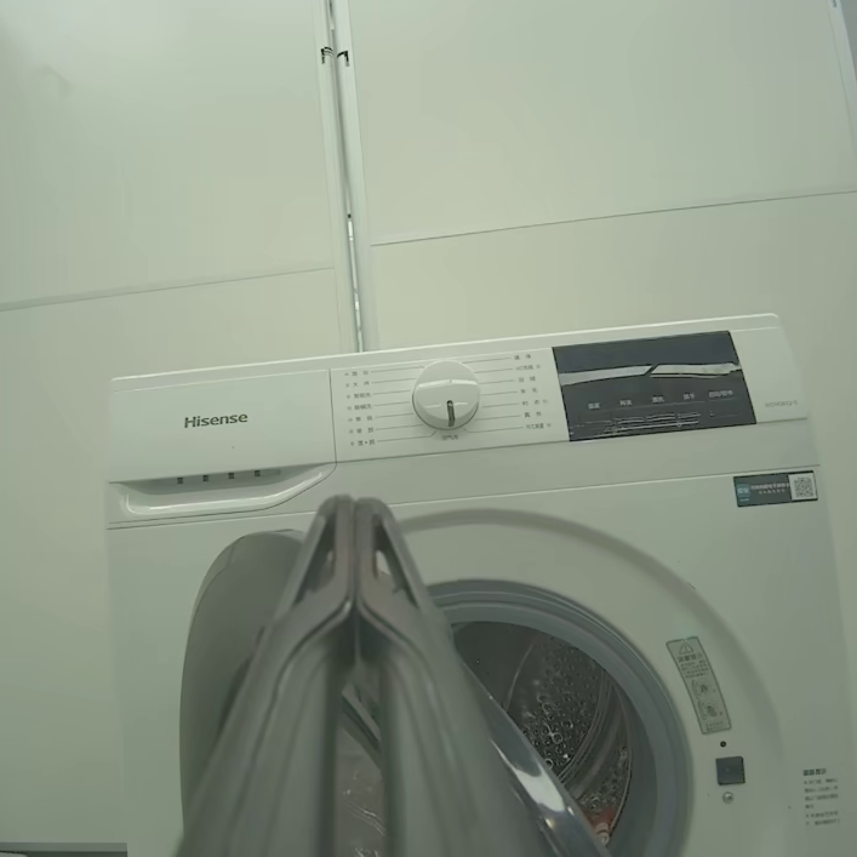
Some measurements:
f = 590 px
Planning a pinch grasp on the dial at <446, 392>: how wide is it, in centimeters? 5 cm
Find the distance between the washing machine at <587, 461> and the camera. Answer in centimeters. 42 cm
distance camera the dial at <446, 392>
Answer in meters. 0.43 m
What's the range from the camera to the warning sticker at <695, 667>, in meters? 0.43 m
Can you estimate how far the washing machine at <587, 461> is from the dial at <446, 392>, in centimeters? 11 cm
